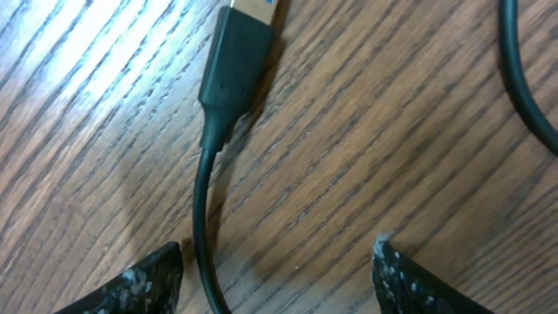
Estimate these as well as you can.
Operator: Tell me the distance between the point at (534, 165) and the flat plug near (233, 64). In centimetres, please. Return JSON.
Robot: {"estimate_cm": 9.6}
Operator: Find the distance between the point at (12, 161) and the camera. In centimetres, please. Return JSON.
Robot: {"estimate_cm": 9.2}
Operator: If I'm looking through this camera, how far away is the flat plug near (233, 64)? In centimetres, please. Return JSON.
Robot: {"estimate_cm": 7.5}
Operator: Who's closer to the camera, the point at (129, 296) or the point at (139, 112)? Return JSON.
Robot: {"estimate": "point at (129, 296)"}
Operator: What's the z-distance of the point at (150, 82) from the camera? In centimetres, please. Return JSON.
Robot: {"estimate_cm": 8.5}
